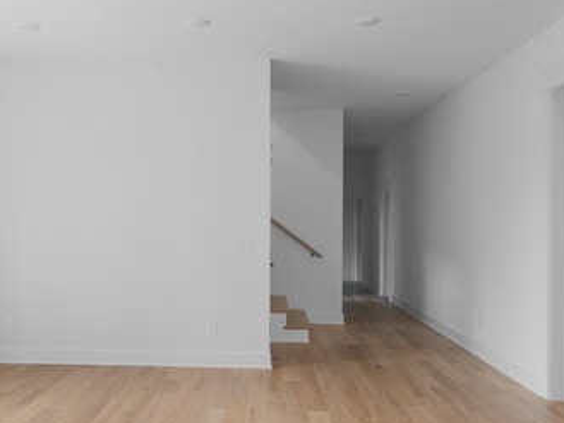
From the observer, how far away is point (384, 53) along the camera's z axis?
208 inches

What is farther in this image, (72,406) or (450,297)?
(450,297)

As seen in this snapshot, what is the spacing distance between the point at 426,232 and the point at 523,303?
3121 mm

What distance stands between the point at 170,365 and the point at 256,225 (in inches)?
60.1

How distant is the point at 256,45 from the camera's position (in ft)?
16.4

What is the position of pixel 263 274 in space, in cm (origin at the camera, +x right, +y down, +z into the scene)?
(-19, 59, 539)

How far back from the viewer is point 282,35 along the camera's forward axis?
4713 mm

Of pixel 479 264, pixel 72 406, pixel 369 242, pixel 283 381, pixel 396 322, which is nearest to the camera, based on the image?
pixel 72 406

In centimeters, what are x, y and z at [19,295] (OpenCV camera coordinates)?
(-248, 79, 532)

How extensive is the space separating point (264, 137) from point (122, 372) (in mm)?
2481

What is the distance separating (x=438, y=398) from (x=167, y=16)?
11.5 feet

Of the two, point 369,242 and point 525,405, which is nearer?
point 525,405

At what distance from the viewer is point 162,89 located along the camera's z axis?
5.43 m

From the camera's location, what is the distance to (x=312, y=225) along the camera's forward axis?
7.98m

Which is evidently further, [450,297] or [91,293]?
[450,297]

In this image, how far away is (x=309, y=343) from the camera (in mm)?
6544

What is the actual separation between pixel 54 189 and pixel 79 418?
93.6 inches

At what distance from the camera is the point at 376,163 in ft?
39.0

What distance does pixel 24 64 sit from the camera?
5.39m

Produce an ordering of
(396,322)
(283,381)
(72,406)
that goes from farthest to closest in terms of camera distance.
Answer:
(396,322)
(283,381)
(72,406)

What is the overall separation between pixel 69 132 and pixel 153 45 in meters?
1.24

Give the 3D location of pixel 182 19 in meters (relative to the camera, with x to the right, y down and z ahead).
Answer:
(-0.74, -1.42, 4.31)

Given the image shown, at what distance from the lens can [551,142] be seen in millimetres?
4636
